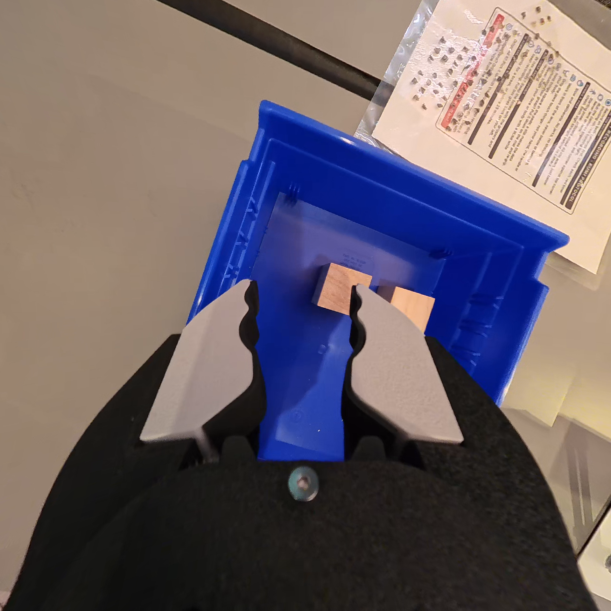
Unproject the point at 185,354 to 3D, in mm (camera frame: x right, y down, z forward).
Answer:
(-38, 15, 82)

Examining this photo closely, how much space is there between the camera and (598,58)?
0.862ft

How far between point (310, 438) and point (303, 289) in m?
0.159

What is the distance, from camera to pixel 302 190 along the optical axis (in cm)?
22.4

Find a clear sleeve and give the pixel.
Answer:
(495, 109)

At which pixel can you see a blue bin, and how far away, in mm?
(413,205), 188 mm

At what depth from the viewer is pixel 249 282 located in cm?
12.0

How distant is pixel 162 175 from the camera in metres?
0.234

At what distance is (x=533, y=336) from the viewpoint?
0.289 m

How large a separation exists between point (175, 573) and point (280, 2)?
0.365 meters

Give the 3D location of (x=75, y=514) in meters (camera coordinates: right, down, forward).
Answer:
(-0.042, 0.038, 0.047)

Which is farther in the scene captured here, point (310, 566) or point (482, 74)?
point (482, 74)

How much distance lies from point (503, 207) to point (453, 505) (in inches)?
7.14

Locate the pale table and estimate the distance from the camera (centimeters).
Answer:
(99, 165), 22.8 centimeters

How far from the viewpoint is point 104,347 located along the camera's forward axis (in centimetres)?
24.4

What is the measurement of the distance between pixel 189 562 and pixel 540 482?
6.8cm

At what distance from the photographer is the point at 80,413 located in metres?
0.248

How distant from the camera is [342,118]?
244 mm

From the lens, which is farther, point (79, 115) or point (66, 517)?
point (79, 115)

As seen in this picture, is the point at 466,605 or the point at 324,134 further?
the point at 324,134
